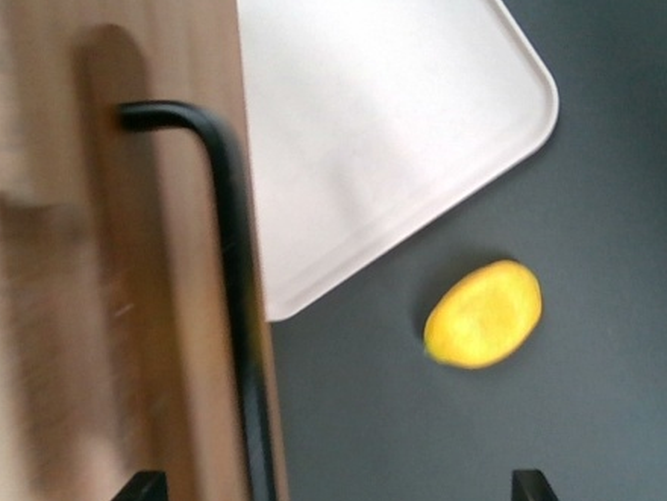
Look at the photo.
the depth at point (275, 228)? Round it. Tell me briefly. About 17 in.
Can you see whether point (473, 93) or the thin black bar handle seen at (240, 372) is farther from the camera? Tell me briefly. Point (473, 93), I'd say.
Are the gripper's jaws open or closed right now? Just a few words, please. Open, jaws apart
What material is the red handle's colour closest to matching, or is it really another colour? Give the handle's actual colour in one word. Black
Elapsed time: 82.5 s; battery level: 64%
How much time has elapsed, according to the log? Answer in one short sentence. The elapsed time is 82.5 s.
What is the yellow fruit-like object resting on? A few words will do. On the dark grey surface
